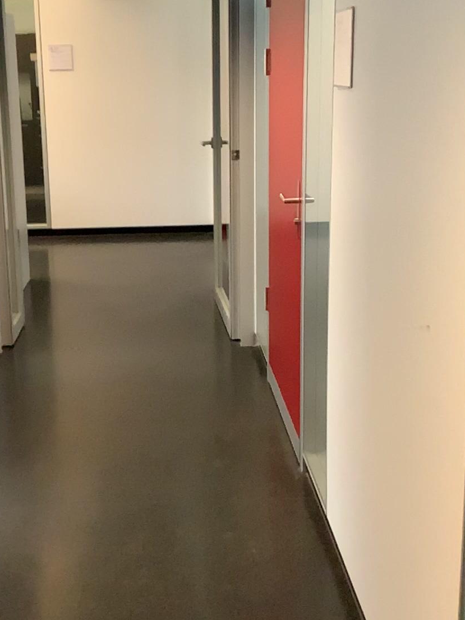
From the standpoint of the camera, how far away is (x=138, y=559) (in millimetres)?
2918

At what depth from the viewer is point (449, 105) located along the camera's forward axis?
1.66 metres

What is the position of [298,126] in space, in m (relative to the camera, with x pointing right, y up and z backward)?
(0.25, 0.70, -3.38)

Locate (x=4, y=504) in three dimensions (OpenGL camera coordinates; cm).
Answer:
(-83, -71, -324)

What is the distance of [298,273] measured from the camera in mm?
3416

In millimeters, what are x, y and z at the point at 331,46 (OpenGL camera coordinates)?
(312, 823, -2775)

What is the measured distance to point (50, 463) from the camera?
11.7 feet

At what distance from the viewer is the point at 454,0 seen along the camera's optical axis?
5.28ft

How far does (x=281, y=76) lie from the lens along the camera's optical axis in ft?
12.5

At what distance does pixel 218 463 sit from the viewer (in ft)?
11.8

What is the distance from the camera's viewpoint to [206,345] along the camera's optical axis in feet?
16.2

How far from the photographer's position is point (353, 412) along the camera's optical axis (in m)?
2.58
